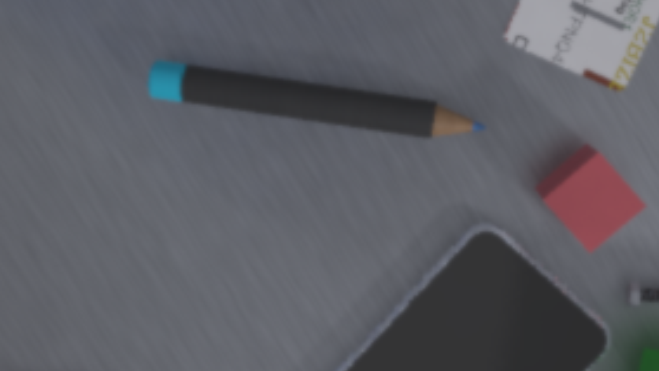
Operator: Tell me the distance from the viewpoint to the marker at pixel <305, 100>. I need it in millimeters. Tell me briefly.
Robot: Estimated at 372 millimeters.
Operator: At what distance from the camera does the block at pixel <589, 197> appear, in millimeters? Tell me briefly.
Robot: 354 millimeters, roughly.
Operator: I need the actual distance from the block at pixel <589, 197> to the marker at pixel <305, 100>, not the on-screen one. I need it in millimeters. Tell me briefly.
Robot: My estimate is 117 millimeters.
